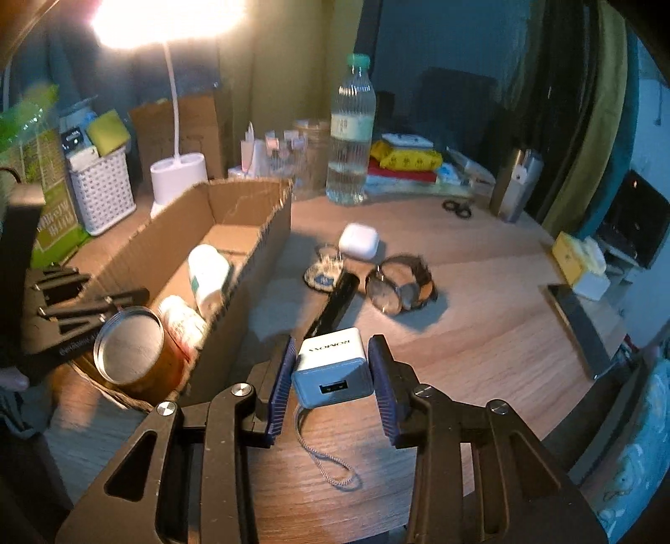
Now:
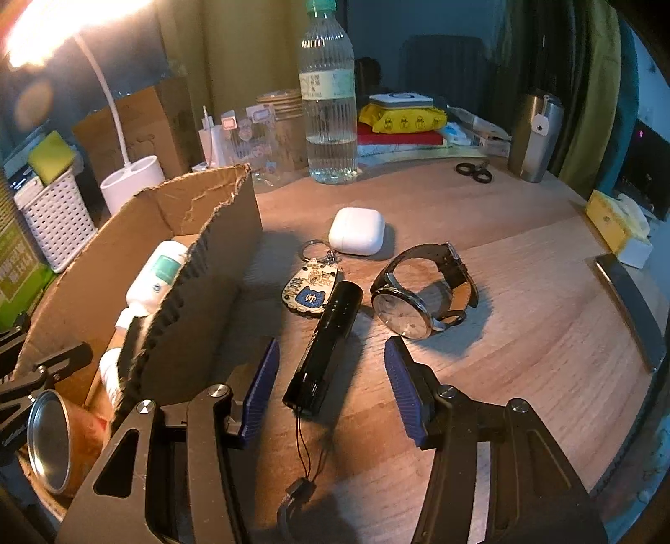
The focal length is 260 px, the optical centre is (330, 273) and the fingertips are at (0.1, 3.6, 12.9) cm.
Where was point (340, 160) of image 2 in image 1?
[352, 186]
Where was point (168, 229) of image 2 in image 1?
[212, 217]
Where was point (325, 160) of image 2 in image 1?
[340, 184]
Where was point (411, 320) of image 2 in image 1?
[390, 299]
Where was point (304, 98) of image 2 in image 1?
[332, 135]
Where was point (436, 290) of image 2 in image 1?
[410, 288]
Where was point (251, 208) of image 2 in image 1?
[289, 213]
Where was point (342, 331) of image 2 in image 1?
[344, 303]
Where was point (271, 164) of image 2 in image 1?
[299, 181]
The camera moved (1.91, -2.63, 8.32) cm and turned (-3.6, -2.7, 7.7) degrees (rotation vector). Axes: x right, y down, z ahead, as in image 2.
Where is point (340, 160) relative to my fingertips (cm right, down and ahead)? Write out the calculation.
Same point in image 1: (352, 186)
Lens distortion: too large to triangulate
Estimated depth ≈ 28.6 cm
Right of the camera ≈ 1.1 cm
Down from the camera ≈ -13.4 cm
Offset = (right, down, depth) - fingertips = (1.1, -13.4, 28.6) - (0.1, 3.6, 12.9) = (1.0, -17.0, 15.7) cm
Between the fingers? no
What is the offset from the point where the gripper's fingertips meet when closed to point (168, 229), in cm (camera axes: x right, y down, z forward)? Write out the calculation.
Same point in image 1: (212, 217)
Lens distortion: too large to triangulate
Estimated depth ≈ 23.3 cm
Right of the camera ≈ -17.3 cm
Down from the camera ≈ -4.7 cm
Offset = (right, down, depth) - fingertips = (-17.3, -4.7, 23.3) - (0.1, 3.6, 12.9) = (-17.4, -8.3, 10.4) cm
Between the fingers? no
